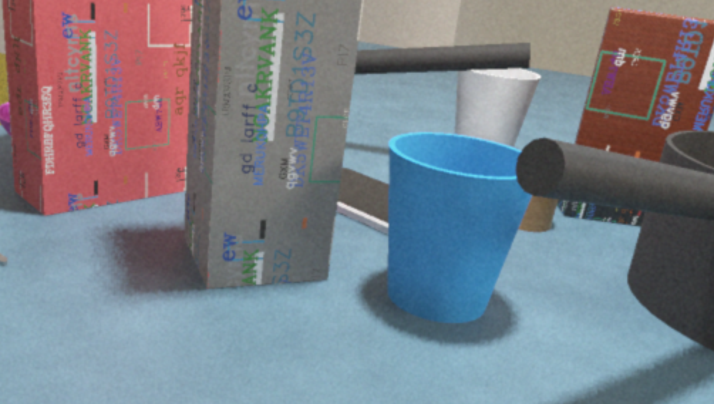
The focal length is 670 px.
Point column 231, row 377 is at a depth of 0.295 metres.
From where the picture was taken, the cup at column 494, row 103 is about 0.650 metres away.
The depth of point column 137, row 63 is 0.442 metres.
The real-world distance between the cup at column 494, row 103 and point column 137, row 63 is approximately 0.345 metres.
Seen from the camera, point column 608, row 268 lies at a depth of 0.472 metres.
